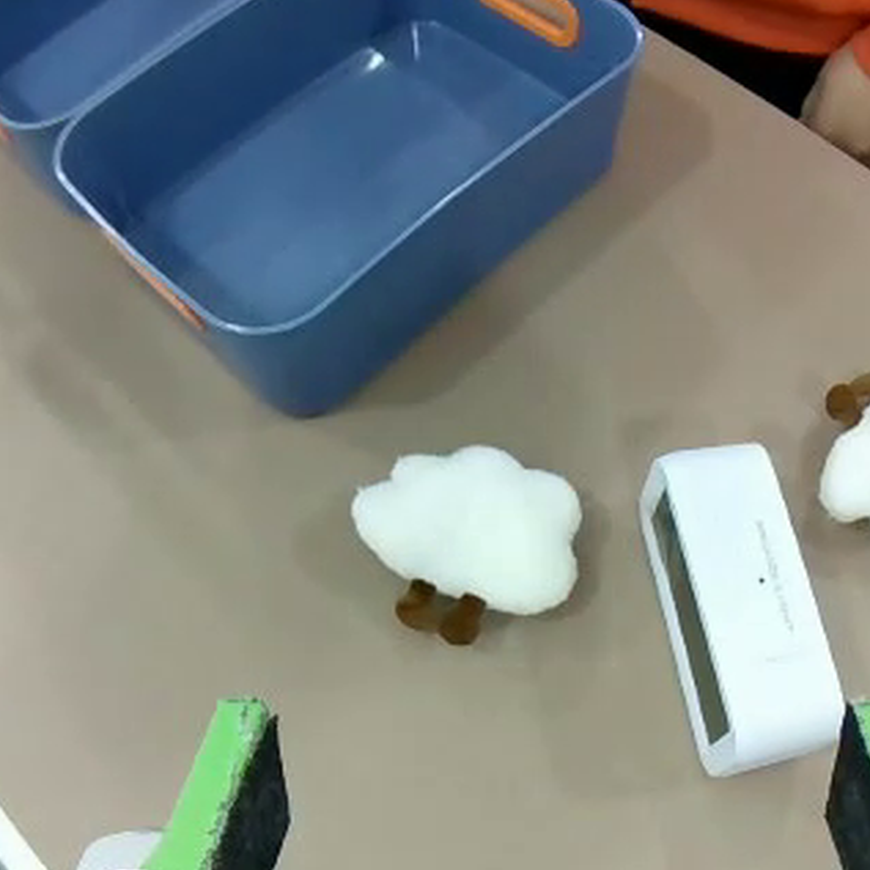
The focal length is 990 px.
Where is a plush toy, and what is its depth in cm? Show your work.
Location: (473, 528)
Opposite edges: (391, 568), (576, 492)
Size in the image = sqrt((576 - 391)^2 + (568 - 492)^2) = 200 px
Actual size ≈ 9.0 cm
Depth = focal length * actual size / size in the image = 990 * 9.0 / 200 = 44.5 cm
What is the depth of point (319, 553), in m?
0.473
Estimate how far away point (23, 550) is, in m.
0.472
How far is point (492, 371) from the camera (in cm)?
51.4
